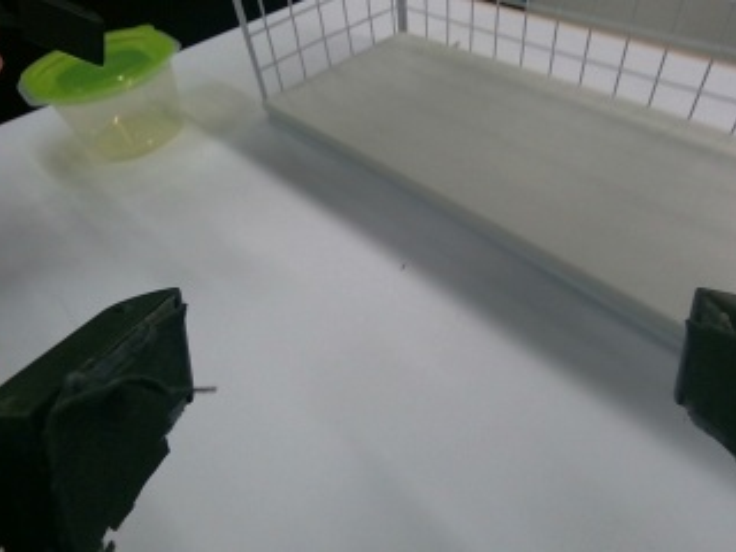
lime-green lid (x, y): (129, 65)
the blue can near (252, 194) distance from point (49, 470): no blue can visible
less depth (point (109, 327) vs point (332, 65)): point (109, 327)
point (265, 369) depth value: 9.5 in
